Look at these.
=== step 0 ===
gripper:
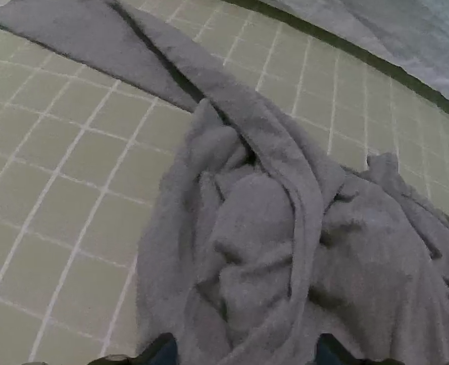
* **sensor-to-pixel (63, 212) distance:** 9.3 inches
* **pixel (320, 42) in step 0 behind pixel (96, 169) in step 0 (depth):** 7.1 inches
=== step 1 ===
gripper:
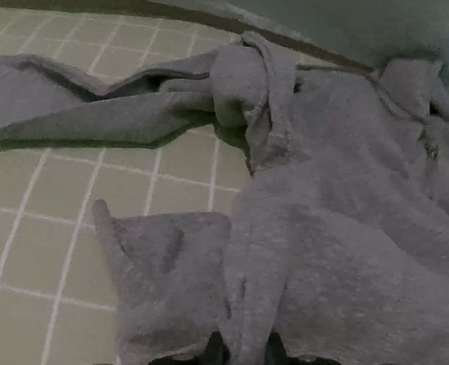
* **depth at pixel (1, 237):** 7.7 inches
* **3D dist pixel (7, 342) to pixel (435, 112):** 17.5 inches
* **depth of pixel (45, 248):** 7.9 inches
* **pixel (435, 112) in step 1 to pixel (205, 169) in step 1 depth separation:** 4.4 inches
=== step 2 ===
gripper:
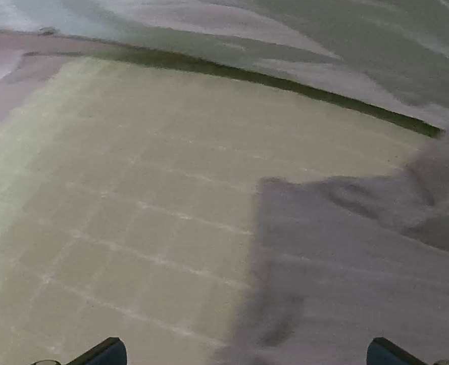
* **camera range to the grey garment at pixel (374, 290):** 9.9 inches
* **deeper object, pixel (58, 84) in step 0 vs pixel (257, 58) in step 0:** Pixel (257, 58) in step 0
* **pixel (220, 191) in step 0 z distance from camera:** 9.9 inches
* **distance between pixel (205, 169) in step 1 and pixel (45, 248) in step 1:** 4.7 inches
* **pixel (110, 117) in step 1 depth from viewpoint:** 9.9 inches
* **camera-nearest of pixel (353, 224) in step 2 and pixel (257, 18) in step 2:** Pixel (353, 224) in step 2
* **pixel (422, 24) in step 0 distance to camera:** 15.5 inches
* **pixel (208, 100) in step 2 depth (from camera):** 17.2 inches
